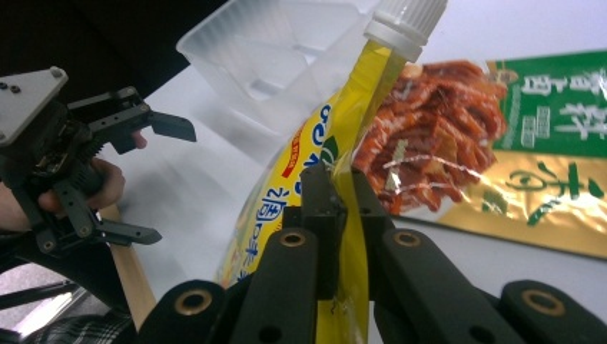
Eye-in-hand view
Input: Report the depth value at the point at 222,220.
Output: 277 mm
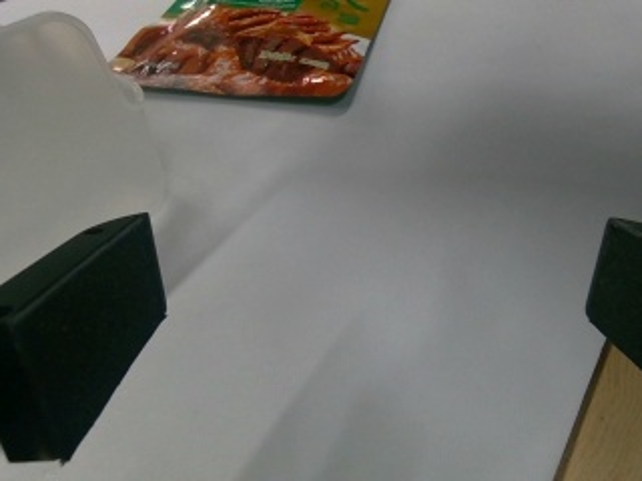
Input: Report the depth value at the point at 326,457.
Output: 131 mm
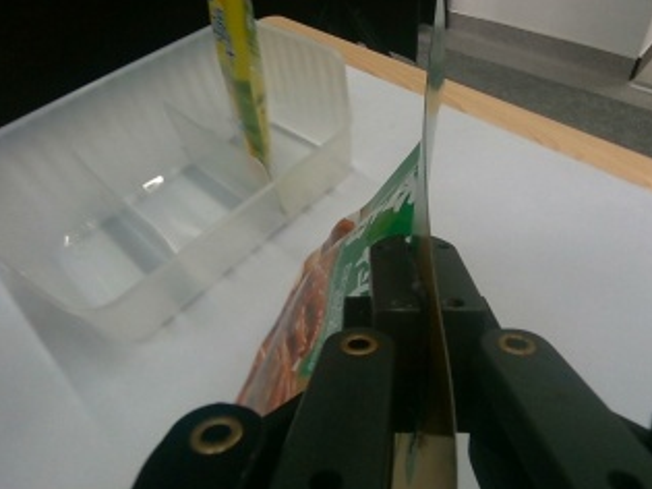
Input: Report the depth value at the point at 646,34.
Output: 1341 mm
